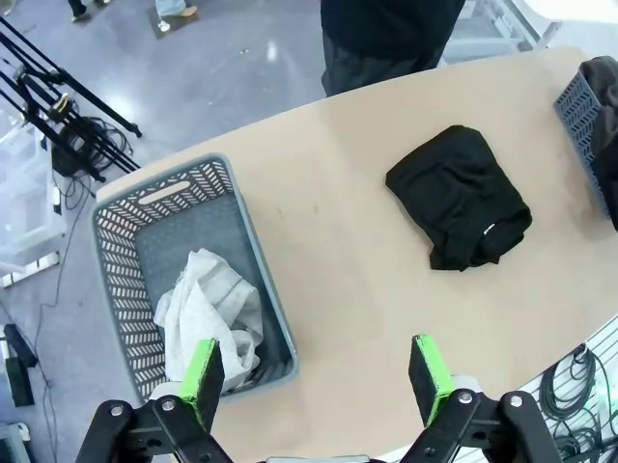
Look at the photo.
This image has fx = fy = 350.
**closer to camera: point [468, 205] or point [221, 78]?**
point [468, 205]

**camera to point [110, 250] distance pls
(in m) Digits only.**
0.459

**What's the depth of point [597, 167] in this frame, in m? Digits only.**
0.501

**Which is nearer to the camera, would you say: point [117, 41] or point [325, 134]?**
point [325, 134]

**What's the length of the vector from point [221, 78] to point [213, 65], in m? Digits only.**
0.117

